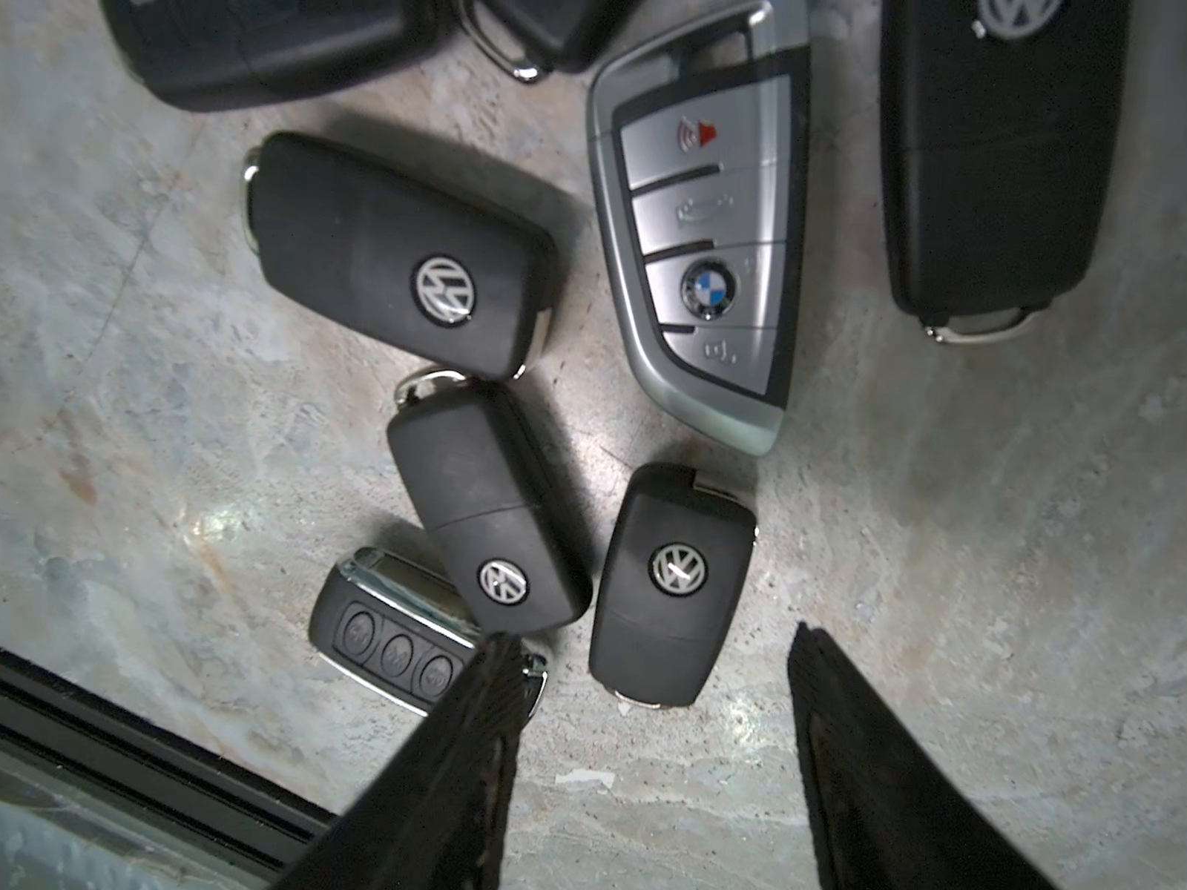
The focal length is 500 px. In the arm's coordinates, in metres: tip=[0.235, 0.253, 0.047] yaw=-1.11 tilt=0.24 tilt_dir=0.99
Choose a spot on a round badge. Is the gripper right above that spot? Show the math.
Round badge: at (671, 569)
Where the gripper would land: (664, 627)
Error right in the picture ≈ 0.002 m
Error up in the picture ≈ 0.015 m
Picture right, in the arm's axes = (cos(yaw), sin(yaw)) = (cos(-1.11), sin(-1.11)) = (0.445, -0.896)
Picture up, in the arm's axes = (-sin(yaw), cos(yaw)) = (0.896, 0.445)
Move = error right · picture right + error up · picture up = 0.002 · (0.445, -0.896) + 0.015 · (0.896, 0.445) = (0.014, 0.005) m
Goal = tip + move = (0.235, 0.253) + (0.014, 0.005) = (0.249, 0.258) m
Distance to move = √(0.014² + 0.005²) = 0.015 m
Lined up (within 0.02 m)? 0.015 < 0.02, so yes
